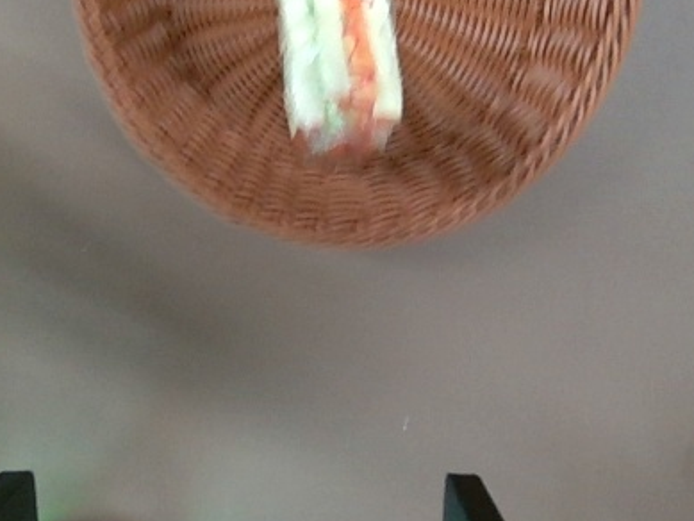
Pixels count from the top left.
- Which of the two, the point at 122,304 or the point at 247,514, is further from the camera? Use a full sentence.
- Of the point at 122,304 and the point at 247,514, the one sitting further away is the point at 247,514.
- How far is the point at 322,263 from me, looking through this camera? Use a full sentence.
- From where the picture was taken, the point at 322,263 is about 484 millimeters away.
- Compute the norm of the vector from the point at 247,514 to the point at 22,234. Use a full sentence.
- A string stretched from the point at 247,514 to the point at 22,234 would measure 300 millimeters.
